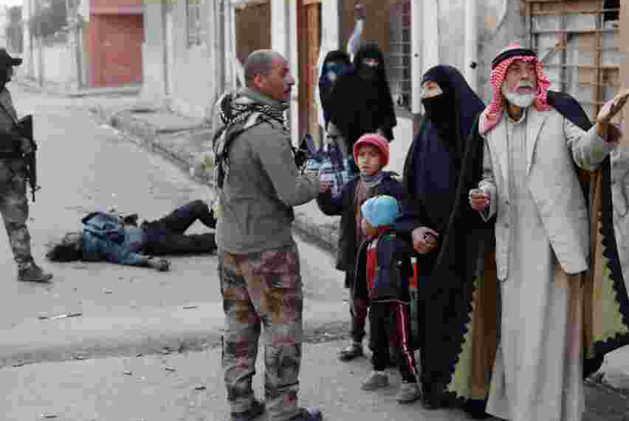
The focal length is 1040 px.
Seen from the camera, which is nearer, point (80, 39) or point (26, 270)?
point (26, 270)

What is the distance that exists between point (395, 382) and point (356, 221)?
2.96 ft

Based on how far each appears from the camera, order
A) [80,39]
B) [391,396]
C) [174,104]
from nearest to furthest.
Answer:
1. [391,396]
2. [174,104]
3. [80,39]

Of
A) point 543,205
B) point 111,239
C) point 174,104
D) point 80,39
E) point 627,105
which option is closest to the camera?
point 543,205

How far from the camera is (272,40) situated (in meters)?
15.6

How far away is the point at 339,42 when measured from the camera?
41.5 feet

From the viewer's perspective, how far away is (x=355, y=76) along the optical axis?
8108 millimetres

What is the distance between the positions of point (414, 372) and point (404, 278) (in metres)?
0.49

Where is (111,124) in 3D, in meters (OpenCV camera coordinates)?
(-4.70, -2.00, 24.10)

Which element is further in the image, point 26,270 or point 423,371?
point 26,270

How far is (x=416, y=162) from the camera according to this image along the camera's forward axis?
5.15m

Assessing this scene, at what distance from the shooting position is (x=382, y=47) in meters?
11.6

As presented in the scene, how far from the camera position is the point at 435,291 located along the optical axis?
4914 mm

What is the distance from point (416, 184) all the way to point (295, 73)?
31.3ft

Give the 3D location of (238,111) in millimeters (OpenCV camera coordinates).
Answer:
(-354, -457, 4815)

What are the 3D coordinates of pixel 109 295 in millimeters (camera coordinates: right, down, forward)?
(-1552, 646, 7854)

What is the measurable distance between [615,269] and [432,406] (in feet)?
4.30

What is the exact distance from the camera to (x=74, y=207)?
39.6ft

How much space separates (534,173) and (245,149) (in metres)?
1.31

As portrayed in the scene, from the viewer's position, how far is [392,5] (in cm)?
1139

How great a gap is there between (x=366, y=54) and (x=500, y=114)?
3799mm

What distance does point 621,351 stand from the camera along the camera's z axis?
5.87 m

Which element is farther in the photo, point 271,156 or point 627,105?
point 627,105
